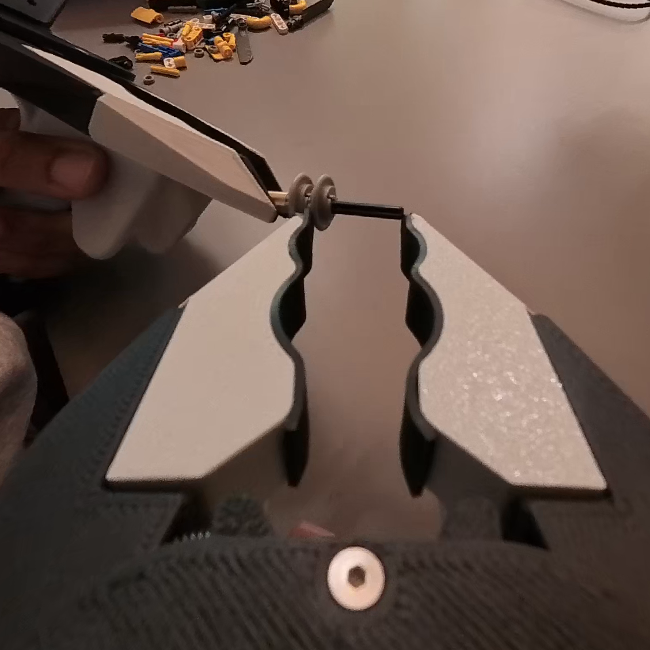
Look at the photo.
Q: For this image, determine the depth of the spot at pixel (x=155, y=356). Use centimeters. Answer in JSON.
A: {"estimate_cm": 8.6}
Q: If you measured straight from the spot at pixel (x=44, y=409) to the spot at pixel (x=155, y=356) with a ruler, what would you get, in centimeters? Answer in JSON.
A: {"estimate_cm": 15.0}
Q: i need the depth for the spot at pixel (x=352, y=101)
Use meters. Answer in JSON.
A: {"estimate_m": 0.315}
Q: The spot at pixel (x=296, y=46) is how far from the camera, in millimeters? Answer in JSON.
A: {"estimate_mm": 356}
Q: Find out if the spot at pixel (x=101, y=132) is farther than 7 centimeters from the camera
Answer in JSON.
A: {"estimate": true}
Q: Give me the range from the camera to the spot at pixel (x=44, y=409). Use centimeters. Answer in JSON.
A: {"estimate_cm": 20.8}
